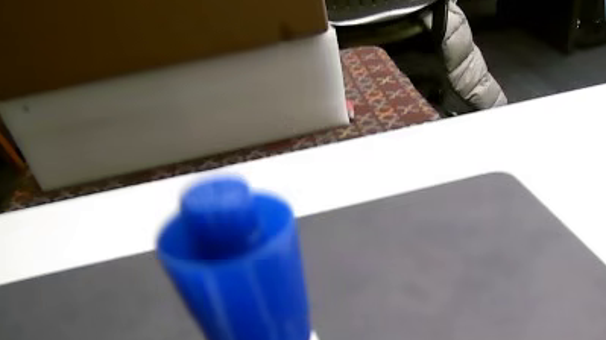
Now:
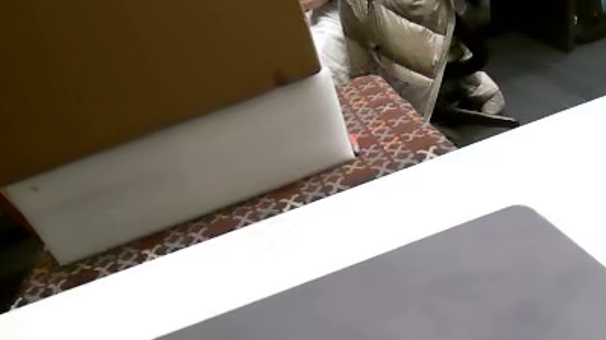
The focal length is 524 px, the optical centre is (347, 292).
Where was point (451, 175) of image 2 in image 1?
[443, 139]
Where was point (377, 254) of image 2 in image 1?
[367, 199]
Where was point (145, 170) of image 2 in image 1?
[140, 105]
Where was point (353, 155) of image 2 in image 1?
[347, 120]
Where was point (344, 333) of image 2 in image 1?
[330, 262]
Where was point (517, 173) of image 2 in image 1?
[503, 144]
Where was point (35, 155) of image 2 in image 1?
[31, 74]
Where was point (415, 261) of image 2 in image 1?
[402, 209]
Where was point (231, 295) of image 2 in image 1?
hidden
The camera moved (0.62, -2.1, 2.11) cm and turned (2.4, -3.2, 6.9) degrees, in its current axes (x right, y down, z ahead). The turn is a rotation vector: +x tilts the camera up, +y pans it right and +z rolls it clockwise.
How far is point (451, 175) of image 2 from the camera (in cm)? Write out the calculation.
In image 1: (443, 139)
Lens distortion: small
With the camera's turn undone = (443, 139) rotated by (-2.4, 3.2, -6.9) degrees = (454, 149)
Parallax in y = 149 - 175 = -26 px
Pixels from centre = 149 - 292 = -143 px
Depth = (focal length * move down - pixels from centre * move ahead) / parallax = (524 * (-2.1) - (-143) * 2.11) / (-26) = (-1100.4 - (-301.73)) / (-26) = -798.67 / (-26) = 30.7 cm
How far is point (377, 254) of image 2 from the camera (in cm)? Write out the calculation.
In image 1: (367, 199)
Lens distortion: small
With the camera's turn undone = (367, 199) rotated by (-2.4, 3.2, -6.9) degrees = (386, 218)
Parallax in y = 218 - 254 = -36 px
Pixels from centre = 218 - 292 = -74 px
Depth = (focal length * move down - pixels from centre * move ahead) / parallax = (524 * (-2.1) - (-74) * 2.11) / (-36) = (-1100.4 - (-156.14)) / (-36) = -944.26 / (-36) = 26.2 cm
